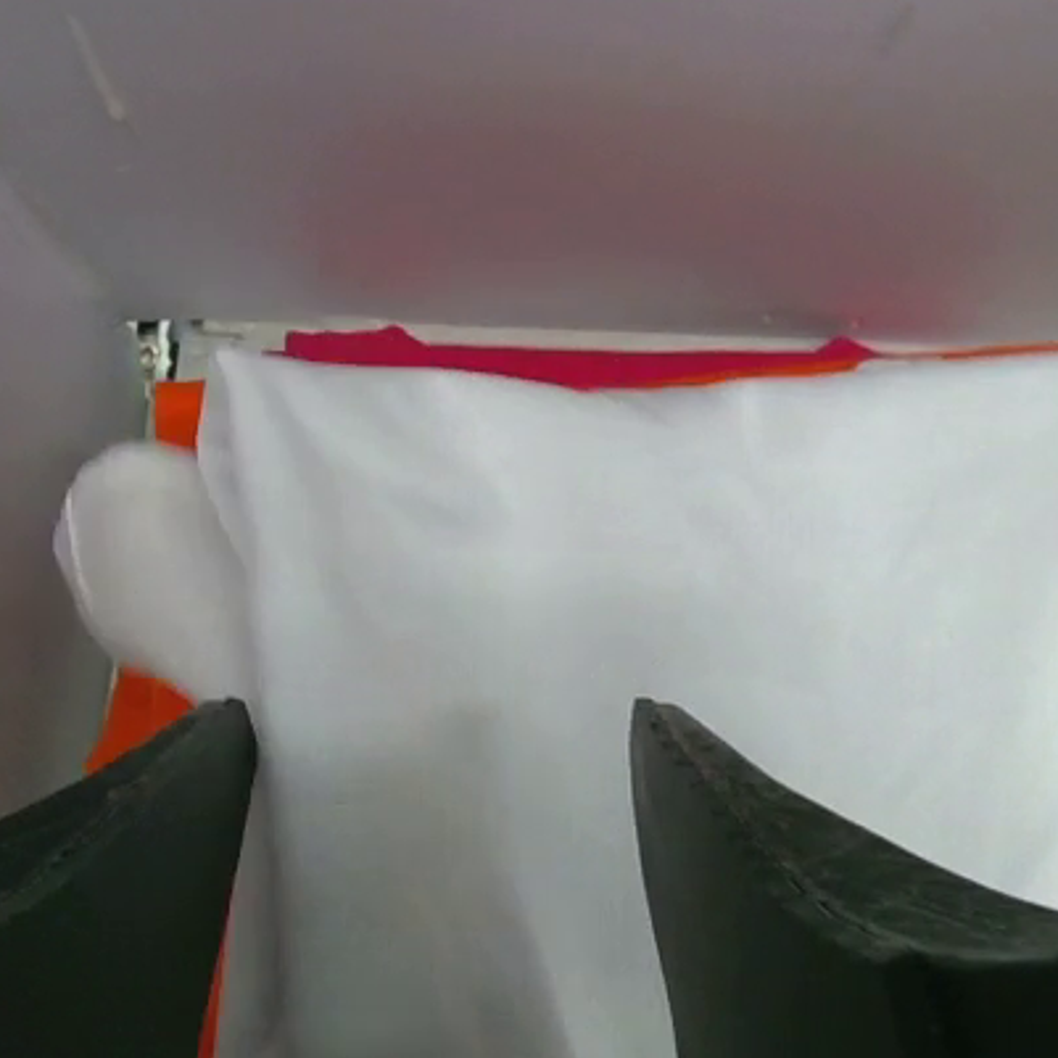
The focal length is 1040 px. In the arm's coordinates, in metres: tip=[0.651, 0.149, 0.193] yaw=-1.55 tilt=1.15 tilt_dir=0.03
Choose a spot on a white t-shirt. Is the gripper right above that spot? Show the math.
White t-shirt: pixel (737, 571)
Spot straight below the gripper: (453, 754)
Gap right in the image ≈ 0.056 m
Gap up in the image ≈ 0.037 m
Image right, in the arm's axes = (cos(yaw), sin(yaw)) = (cos(-1.55), sin(-1.55)) = (0.021, -1.000)
Image up, in the arm's axes = (-sin(yaw), cos(yaw)) = (1.000, 0.021)
Move = gap right · image right + gap up · image up = 0.056 · (0.021, -1.000) + 0.037 · (1.000, 0.021) = (0.038, -0.055) m
Goal = tip + move = (0.651, 0.149) + (0.038, -0.055) = (0.689, 0.094) m
Length of the move = √(0.038² + (-0.055)²) = 0.067 m
Lined up (within 0.02 m)? 0.067 ≥ 0.02, so no
